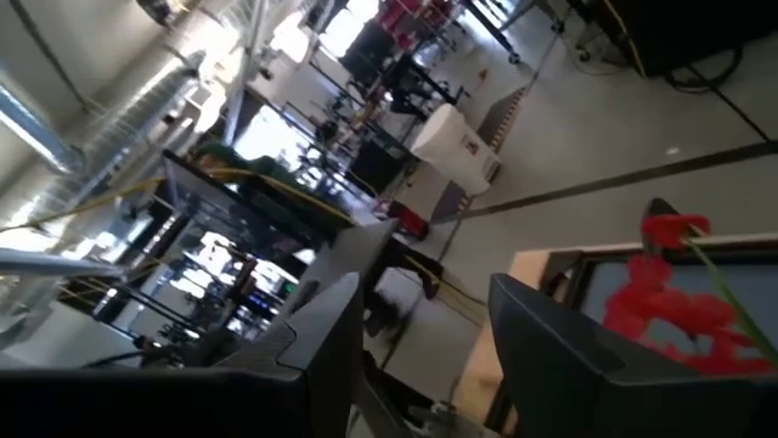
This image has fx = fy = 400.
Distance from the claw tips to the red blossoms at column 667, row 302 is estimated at 0.132 m.
